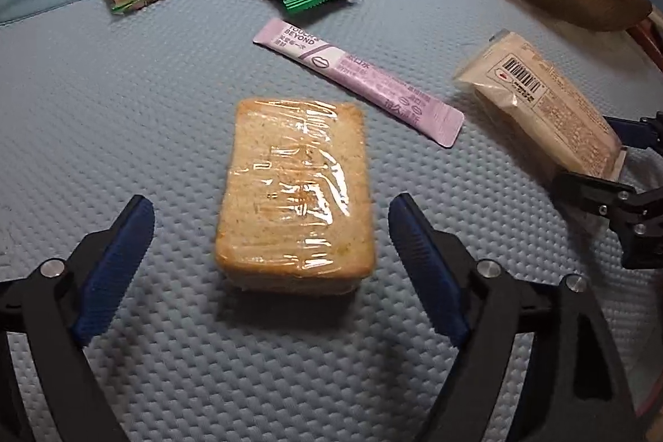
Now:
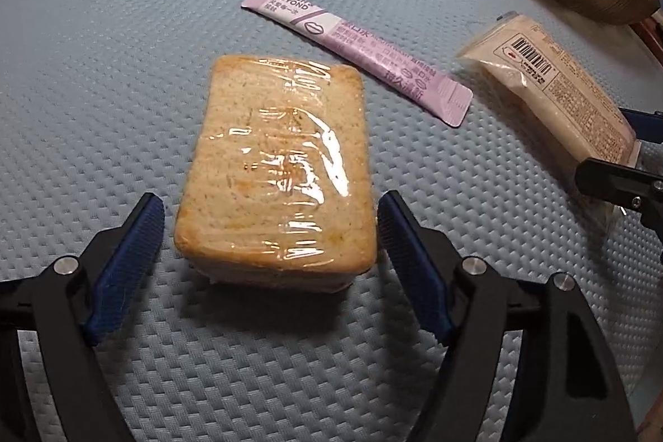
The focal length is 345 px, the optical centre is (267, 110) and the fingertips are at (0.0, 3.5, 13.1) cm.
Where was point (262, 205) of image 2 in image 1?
[283, 226]
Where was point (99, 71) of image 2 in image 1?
[127, 107]
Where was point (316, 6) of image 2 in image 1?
[322, 40]
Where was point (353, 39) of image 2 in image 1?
[356, 71]
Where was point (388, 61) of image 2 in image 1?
[387, 91]
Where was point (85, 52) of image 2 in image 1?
[112, 88]
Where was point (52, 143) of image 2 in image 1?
[90, 175]
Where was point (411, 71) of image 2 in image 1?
[408, 98]
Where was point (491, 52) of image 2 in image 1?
[484, 74]
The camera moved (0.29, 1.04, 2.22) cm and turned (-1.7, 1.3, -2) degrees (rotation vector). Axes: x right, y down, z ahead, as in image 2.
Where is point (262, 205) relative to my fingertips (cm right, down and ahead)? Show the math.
Same point in image 1: (283, 226)
Lens distortion: too large to triangulate
Depth ≈ 9.0 cm
Right of the camera = (x - centre x) × depth / focal length = (262 - 267) × 9.0 / 345 = -0.1 cm
Down from the camera = (y - centre y) × depth / focal length = (205 - 110) × 9.0 / 345 = 2.5 cm
From the fingertips = (right, down, depth) - fingertips = (-0.1, 2.5, 9.0) - (0.0, 3.5, 13.1) = (-0.1, -1.0, -4.1) cm
Between the fingers? no
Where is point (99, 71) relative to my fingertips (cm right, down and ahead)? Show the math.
Same point in image 1: (127, 107)
Lens distortion: too large to triangulate
Depth ≈ 16.8 cm
Right of the camera ≈ -9.0 cm
Down from the camera ≈ -2.1 cm
From the fingertips = (right, down, depth) - fingertips = (-9.0, -2.1, 16.8) - (0.0, 3.5, 13.1) = (-9.0, -5.6, 3.7) cm
Between the fingers? no
